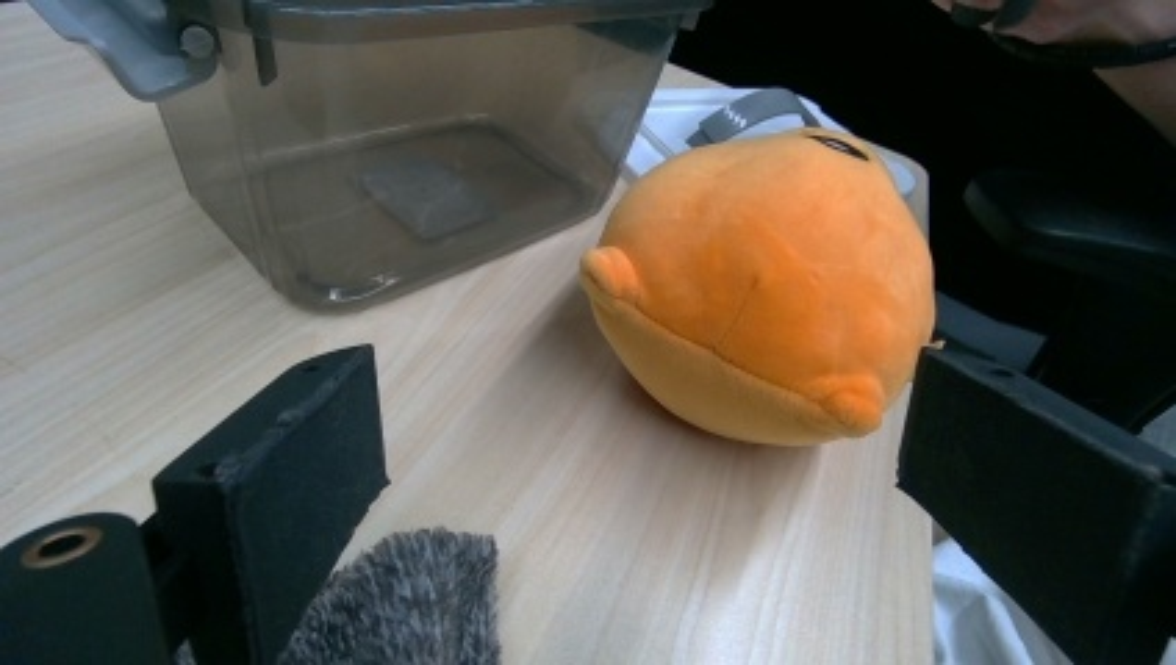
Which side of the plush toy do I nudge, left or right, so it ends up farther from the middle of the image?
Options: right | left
left
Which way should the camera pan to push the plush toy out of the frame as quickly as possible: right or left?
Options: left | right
left
